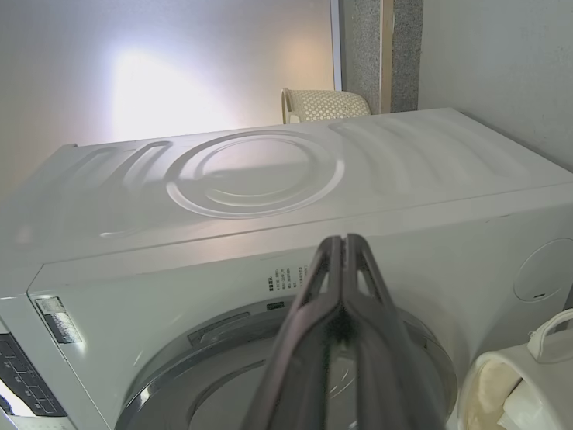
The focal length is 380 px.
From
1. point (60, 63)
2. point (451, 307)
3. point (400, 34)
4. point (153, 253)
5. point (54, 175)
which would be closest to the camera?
point (153, 253)

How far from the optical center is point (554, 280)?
52.4 centimetres

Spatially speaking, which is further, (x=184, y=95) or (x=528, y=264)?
(x=184, y=95)

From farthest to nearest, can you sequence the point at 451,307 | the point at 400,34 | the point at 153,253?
the point at 400,34, the point at 451,307, the point at 153,253

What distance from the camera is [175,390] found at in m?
0.49

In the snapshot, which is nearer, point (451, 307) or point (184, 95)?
point (451, 307)

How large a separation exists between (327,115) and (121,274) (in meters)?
0.82

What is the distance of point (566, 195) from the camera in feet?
1.55

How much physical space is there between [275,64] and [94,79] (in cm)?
56.2

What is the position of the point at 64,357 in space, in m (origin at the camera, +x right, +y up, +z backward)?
(-0.248, -0.160, -0.474)

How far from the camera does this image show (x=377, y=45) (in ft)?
3.31

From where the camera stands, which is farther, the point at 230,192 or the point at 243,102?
the point at 243,102

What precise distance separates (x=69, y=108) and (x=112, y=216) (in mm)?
950

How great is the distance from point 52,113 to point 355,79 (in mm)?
955

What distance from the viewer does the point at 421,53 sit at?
39.24 inches

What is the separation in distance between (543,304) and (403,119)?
43.5 centimetres

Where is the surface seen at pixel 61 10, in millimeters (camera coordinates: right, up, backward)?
(-643, 587, -1143)

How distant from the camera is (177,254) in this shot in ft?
1.45

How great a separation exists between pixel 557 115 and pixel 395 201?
1.096 ft

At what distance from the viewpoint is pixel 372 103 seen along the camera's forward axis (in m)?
1.12

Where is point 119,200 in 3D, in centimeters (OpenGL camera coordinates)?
(-22.1, 2.0, -54.8)

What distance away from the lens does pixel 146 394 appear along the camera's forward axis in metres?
0.47

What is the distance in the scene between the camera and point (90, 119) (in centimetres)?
129.6
